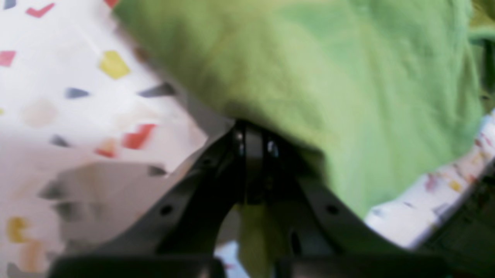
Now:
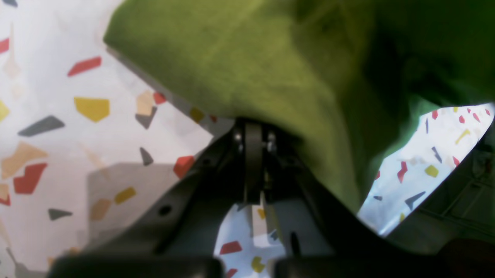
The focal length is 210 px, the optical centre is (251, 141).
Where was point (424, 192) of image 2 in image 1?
[446, 203]
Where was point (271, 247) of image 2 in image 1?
hidden
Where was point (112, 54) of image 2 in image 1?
moved
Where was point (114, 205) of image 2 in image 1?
hidden
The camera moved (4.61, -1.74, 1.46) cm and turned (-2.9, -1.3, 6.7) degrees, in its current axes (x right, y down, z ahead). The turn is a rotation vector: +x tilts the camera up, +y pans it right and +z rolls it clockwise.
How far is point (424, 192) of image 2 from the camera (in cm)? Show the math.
Same point in image 1: (446, 203)
Lens distortion: small
With the camera's turn undone = (446, 203) rotated by (2.9, 1.3, -6.7) degrees = (458, 169)
Disparity in x = 458 - 424 = 34 px
Pixels from centre = 458 - 251 = 207 px
Depth = (focal length * move right - pixels from centre * move ahead) / disparity = (210 * 4.61 - 207 * 1.46) / 34 = (968.1 - 302.22) / 34 = 665.88 / 34 = 19.6 cm
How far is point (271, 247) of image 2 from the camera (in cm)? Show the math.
Same point in image 1: hidden, so can't triangulate
Depth by eye ≈ 13.8 cm
